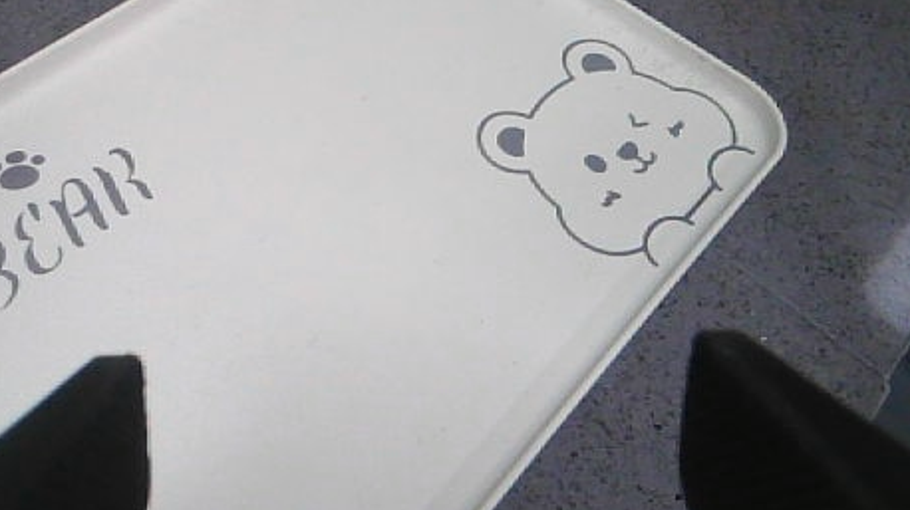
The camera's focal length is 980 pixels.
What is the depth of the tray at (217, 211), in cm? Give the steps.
Real span ≈ 26.5 cm
Opposite edges: (31, 60), (526, 462)
Span in pixels = √((526 - 31)² + (462 - 60)²) = 638 px
Depth = focal length × real span / span in pixels = 980 × 26.5 / 638 = 40.7 cm
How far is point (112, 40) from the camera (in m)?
0.448
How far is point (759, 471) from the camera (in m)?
0.099
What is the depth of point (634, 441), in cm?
36.9
